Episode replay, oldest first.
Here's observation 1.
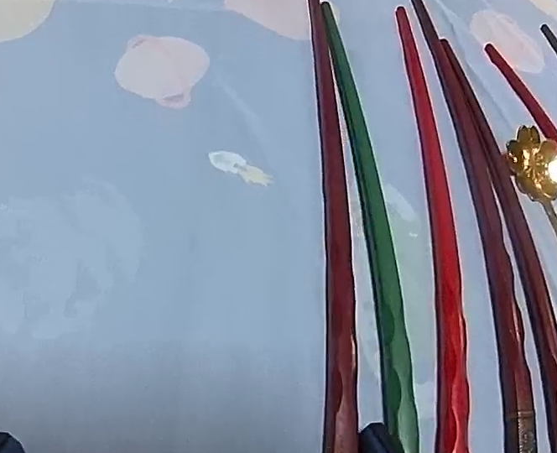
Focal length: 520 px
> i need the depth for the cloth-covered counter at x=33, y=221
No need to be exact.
5 inches.
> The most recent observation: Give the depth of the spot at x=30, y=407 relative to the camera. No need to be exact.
4 inches.
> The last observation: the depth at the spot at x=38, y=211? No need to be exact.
6 inches.
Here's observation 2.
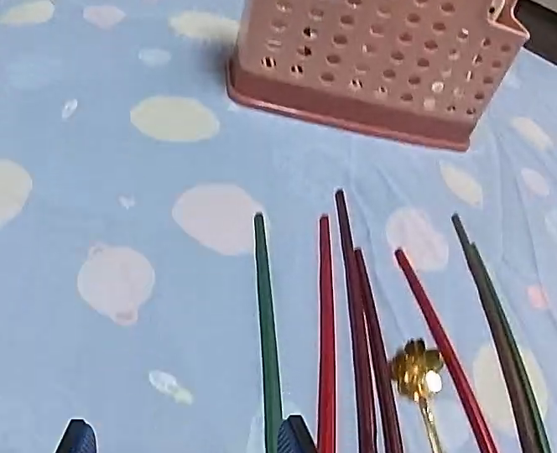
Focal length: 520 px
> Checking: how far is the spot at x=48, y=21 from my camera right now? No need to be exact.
14 inches.
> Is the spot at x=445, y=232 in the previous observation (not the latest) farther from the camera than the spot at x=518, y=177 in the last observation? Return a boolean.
False
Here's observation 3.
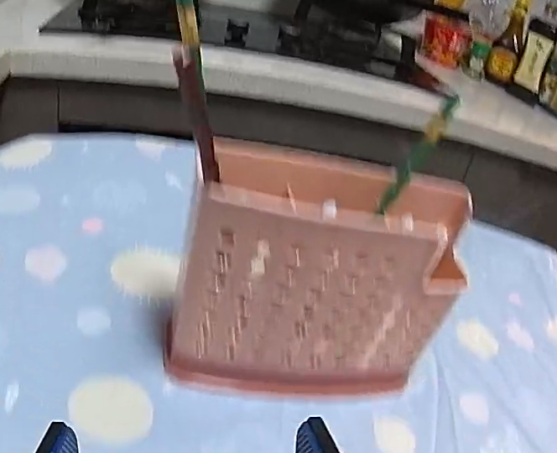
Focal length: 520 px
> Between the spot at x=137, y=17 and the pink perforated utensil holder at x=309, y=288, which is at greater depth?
The spot at x=137, y=17.
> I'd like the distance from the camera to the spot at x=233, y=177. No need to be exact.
12 inches.
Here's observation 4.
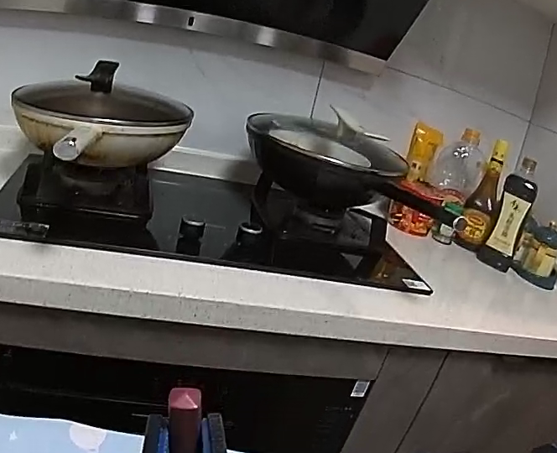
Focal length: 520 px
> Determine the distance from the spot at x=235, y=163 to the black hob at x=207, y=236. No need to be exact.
16 inches.
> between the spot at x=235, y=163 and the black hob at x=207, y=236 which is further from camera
The spot at x=235, y=163.
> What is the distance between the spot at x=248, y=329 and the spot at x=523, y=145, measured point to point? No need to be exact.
44 inches.
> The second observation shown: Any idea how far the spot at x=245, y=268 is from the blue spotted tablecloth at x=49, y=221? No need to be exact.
4 inches.
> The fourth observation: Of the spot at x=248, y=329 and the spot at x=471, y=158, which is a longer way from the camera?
The spot at x=471, y=158.
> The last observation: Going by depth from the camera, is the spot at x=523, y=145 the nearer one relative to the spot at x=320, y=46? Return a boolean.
False
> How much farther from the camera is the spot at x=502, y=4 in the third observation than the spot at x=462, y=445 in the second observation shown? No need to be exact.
41 inches.
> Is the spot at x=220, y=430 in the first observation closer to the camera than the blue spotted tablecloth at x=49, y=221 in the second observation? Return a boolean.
True
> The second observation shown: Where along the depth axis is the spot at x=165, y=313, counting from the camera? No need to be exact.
8 inches.
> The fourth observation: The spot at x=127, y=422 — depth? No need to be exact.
29 inches.
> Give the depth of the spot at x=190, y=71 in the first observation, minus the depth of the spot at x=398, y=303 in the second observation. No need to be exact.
-3 inches.
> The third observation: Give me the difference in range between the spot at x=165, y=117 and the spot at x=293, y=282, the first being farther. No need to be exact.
19 inches.
